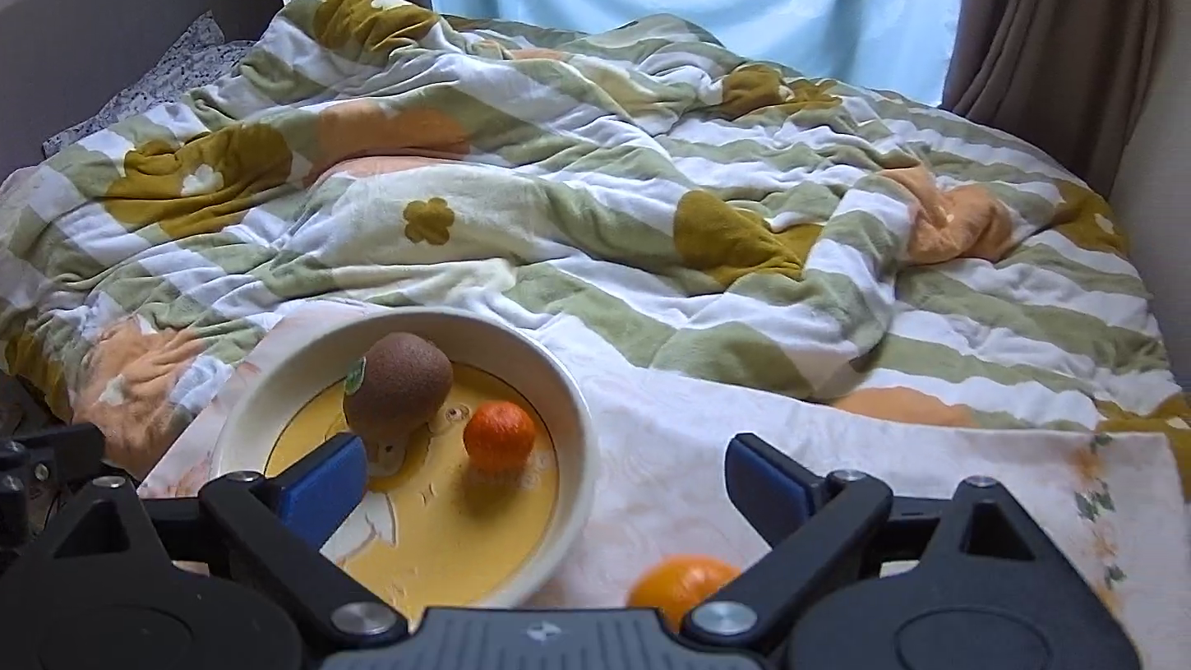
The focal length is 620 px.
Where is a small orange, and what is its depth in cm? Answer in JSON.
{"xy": [499, 434], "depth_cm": 28.9}
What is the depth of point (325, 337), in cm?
34.2
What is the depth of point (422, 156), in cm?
85.5
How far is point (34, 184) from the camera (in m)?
0.714
